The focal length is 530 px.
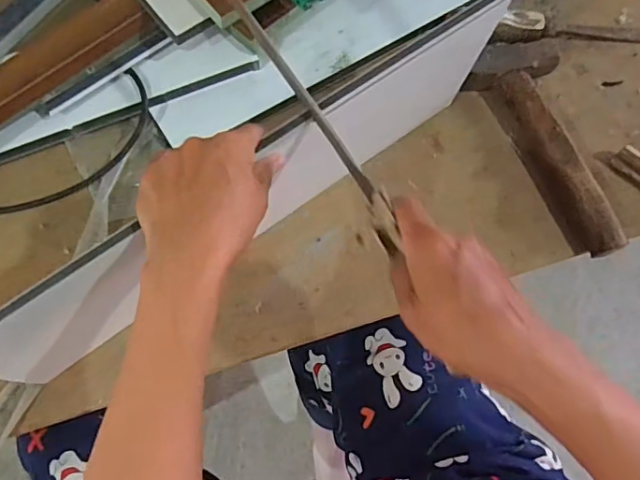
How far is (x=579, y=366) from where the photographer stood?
29.8cm

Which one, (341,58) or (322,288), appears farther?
(341,58)

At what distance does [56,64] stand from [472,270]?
1.459 ft

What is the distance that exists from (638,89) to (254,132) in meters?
0.46

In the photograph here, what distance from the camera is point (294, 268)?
50.2 centimetres

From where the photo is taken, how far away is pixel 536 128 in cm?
55.2

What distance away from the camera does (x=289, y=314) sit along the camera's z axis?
19.26 inches

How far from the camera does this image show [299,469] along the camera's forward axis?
36.21 inches

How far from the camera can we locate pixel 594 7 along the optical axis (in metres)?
0.64

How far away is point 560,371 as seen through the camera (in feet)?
0.95

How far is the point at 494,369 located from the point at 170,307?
0.18m

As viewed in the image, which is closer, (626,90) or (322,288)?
(322,288)

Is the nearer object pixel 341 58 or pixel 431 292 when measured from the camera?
pixel 431 292

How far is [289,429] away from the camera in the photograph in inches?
37.34

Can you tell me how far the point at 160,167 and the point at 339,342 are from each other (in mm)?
292

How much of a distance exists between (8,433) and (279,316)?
0.833 feet

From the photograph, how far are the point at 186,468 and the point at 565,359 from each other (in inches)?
8.47

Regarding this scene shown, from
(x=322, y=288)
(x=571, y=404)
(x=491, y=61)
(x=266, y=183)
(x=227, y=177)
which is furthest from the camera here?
(x=491, y=61)

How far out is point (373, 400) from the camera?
51.1cm

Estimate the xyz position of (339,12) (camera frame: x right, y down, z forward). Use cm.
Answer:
(1.9, -25.2, 58.9)

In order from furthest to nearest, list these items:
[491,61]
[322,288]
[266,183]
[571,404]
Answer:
[491,61], [322,288], [266,183], [571,404]

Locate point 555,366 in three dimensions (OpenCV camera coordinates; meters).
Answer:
(0.123, 0.067, 0.292)

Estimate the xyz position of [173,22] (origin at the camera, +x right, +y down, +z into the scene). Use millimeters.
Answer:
(-143, -209, 497)
